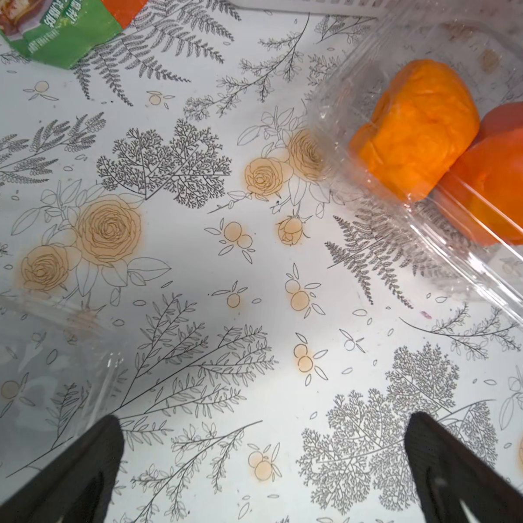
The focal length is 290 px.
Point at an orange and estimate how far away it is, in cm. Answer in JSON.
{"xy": [423, 126], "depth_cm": 15.7}
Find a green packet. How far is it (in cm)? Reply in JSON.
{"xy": [51, 29], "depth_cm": 19.5}
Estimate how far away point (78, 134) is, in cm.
19.3
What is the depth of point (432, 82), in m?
0.163
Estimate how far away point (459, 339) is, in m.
0.200
